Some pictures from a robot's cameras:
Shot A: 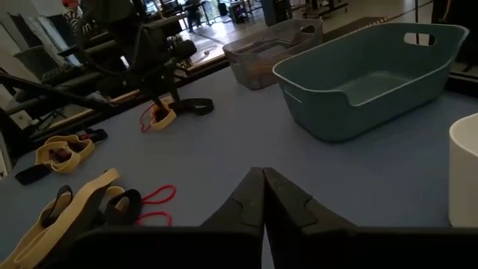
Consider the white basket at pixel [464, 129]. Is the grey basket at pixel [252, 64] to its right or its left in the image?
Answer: left
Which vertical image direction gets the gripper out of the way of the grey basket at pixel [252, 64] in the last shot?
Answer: down
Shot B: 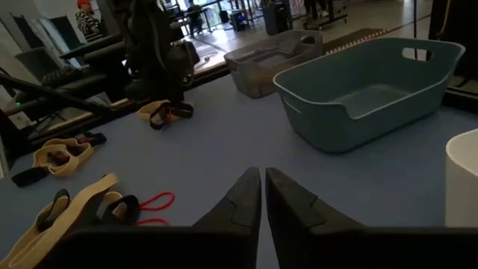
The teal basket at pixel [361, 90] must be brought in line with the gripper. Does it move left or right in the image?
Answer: left
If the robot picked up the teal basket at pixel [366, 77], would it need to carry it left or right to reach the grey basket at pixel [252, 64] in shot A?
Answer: left
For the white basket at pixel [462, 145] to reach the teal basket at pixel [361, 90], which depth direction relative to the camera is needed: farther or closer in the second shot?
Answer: farther
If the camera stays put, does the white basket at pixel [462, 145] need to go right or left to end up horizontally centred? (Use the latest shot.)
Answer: left
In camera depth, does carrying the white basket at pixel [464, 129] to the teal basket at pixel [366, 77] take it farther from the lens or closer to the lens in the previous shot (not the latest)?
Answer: farther
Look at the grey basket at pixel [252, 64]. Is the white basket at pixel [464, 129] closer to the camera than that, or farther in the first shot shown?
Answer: closer
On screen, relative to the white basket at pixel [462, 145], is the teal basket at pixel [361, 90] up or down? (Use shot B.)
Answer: up
